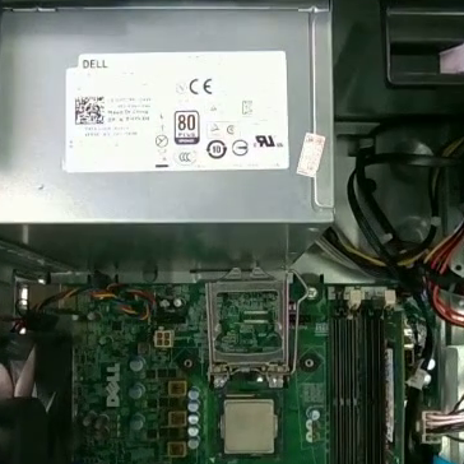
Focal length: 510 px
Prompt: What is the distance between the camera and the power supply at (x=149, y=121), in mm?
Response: 176 mm

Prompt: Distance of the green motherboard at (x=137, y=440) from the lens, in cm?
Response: 31.1 cm

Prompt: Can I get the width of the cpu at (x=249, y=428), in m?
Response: 0.033 m

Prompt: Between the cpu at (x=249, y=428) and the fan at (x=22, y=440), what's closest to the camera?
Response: the fan

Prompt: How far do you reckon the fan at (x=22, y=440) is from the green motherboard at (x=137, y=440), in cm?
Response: 11.3 cm

